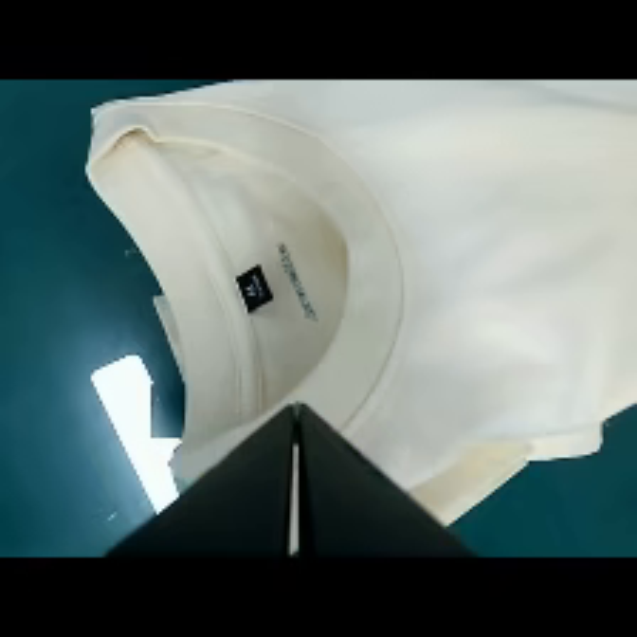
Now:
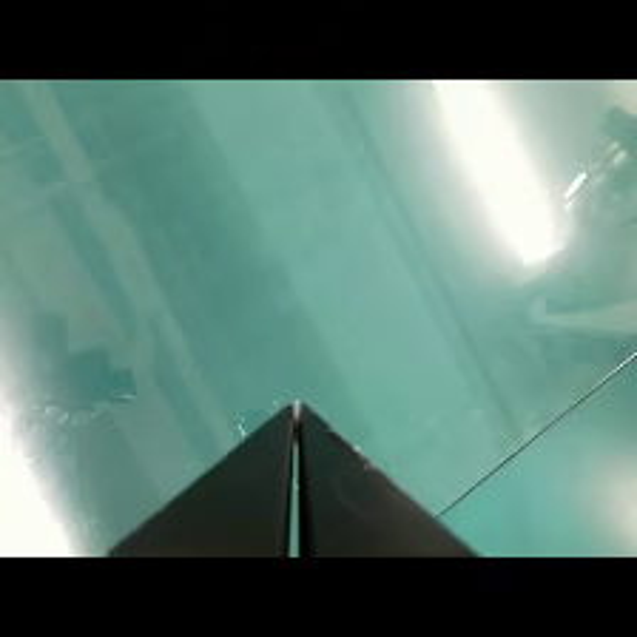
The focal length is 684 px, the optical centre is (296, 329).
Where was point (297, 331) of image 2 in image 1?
out of view
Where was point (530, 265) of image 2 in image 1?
out of view
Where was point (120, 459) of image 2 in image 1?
out of view
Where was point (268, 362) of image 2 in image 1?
out of view
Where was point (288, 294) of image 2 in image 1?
out of view
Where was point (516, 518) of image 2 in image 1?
out of view
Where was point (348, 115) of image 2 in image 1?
out of view
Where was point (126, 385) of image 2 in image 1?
out of view
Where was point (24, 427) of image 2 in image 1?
out of view
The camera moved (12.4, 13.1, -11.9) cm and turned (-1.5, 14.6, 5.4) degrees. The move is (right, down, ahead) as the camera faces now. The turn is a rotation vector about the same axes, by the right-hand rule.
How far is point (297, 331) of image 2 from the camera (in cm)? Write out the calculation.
Match in image 1: out of view, so can't triangulate
Estimated depth: about 52.0 cm
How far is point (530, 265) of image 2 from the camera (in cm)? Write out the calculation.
Match in image 1: out of view, so can't triangulate
Estimated depth: about 59.9 cm
